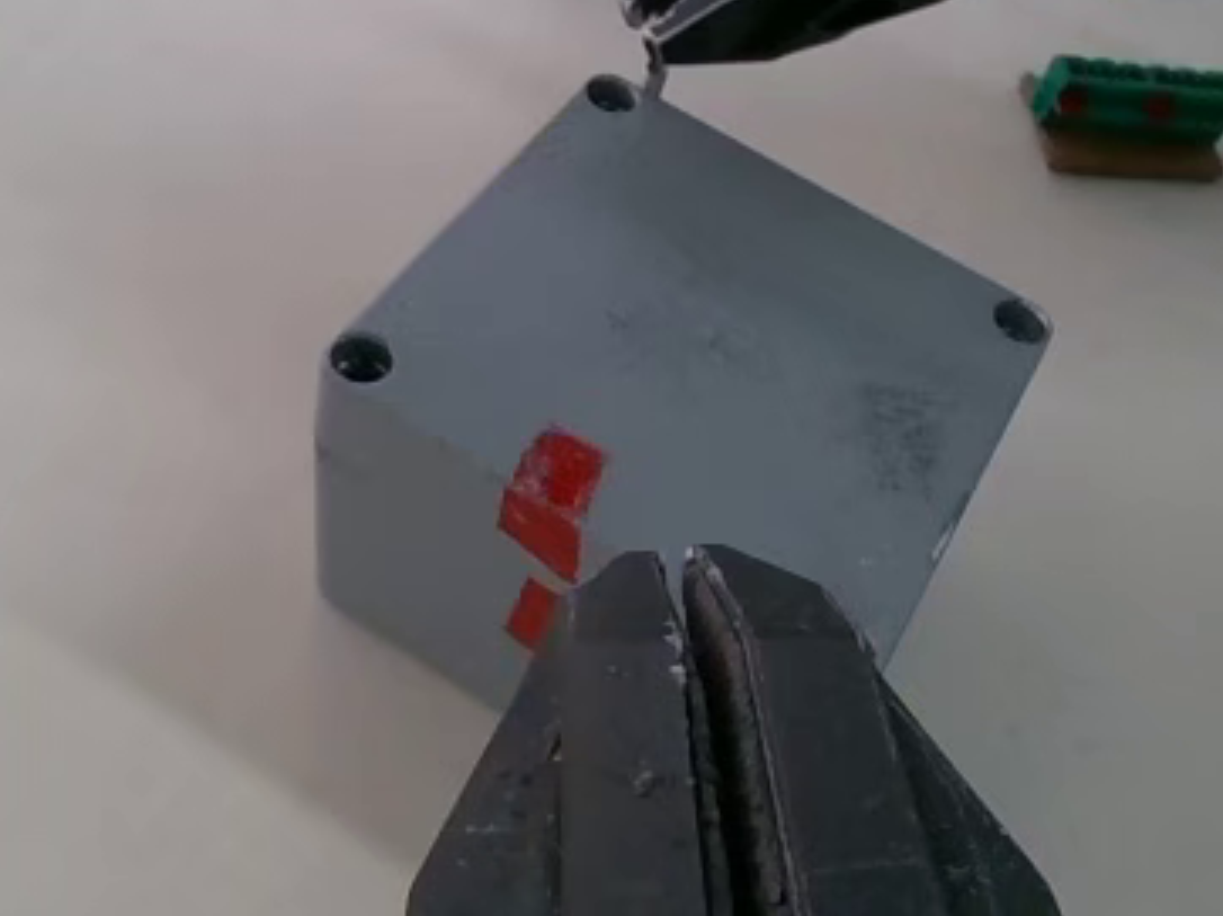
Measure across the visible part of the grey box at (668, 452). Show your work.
Actual span ≈ 7.6 cm
Edge pixels: (383, 295), (919, 590)
Span in pixels = √((919 − 383)² + (590 − 295)²) = 612 px
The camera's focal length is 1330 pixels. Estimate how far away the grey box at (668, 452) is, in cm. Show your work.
Distance from the camera = focal length × actual span / span in pixels = 1330 × 7.6 / 612 = 16.5 cm
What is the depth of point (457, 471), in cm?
16.1
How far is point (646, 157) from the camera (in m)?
0.191
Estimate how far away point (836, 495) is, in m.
0.166
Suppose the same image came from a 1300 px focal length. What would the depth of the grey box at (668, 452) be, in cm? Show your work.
Distance from the camera = focal length × actual span / span in pixels = 1300 × 7.6 / 612 = 16.1 cm
